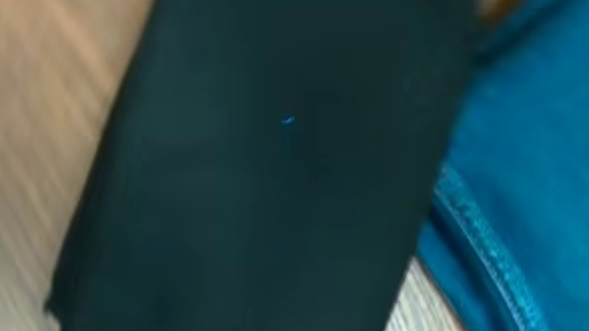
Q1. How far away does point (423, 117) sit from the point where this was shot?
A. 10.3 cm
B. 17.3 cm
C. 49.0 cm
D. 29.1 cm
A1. D

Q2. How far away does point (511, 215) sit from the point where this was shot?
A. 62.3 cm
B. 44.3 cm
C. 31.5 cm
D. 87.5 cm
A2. C

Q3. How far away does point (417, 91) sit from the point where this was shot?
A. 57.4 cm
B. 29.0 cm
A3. B

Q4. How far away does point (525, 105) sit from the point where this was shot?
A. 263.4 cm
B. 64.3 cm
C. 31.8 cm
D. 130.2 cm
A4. C

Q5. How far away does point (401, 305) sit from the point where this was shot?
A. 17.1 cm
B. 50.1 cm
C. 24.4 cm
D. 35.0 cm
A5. D

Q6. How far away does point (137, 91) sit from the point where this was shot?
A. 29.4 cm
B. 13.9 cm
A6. A

